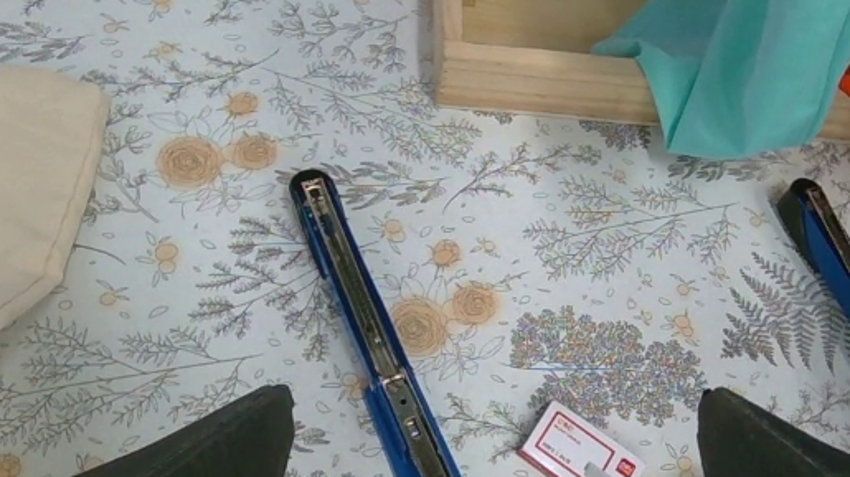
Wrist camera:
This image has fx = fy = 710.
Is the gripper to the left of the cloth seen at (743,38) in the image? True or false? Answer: True.
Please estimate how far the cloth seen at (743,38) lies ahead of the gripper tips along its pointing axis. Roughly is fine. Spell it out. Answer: Three hundred thirty-five millimetres.
